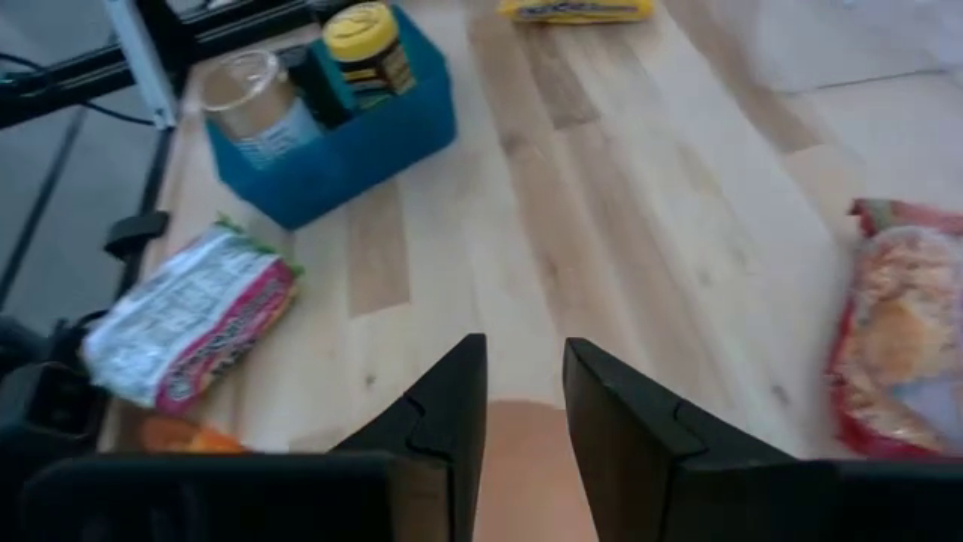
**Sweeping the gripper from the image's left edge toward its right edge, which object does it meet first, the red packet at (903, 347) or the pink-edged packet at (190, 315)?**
The pink-edged packet.

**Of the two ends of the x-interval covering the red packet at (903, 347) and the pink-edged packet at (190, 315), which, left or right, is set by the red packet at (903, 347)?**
Right.

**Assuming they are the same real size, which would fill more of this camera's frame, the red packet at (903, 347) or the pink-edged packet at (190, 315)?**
The red packet.

